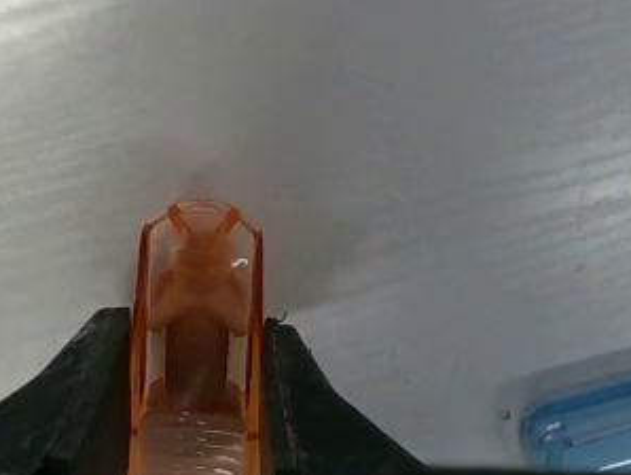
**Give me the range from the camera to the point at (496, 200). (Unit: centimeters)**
15.3 centimeters

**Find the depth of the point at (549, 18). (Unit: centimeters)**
14.1 centimeters

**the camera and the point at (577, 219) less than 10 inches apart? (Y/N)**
Y

